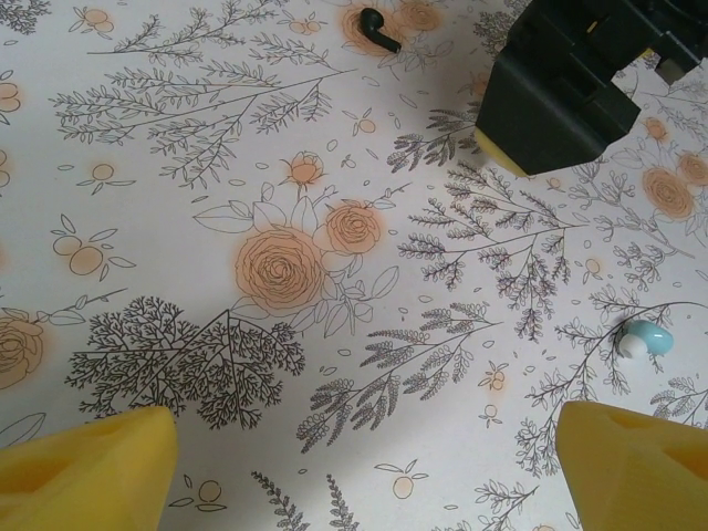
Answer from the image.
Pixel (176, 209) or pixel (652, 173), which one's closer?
pixel (176, 209)
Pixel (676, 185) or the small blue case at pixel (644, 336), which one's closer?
the small blue case at pixel (644, 336)
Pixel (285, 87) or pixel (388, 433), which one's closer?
pixel (388, 433)
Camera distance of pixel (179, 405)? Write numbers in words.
sixteen centimetres
